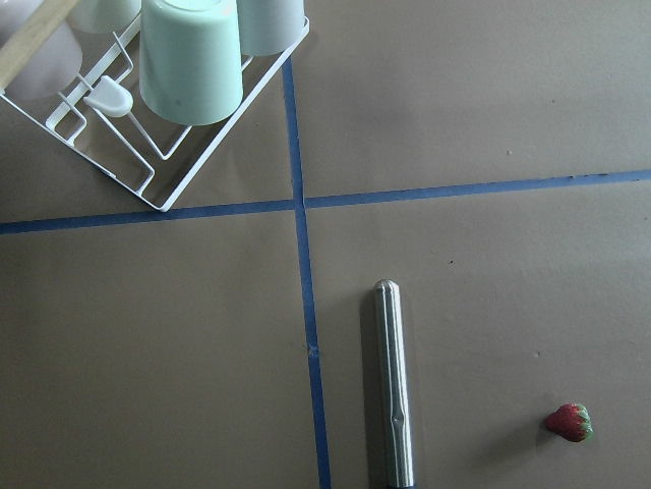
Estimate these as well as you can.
- object width the strawberry: 1.3in.
- the strawberry depth from viewpoint: 15.9in.
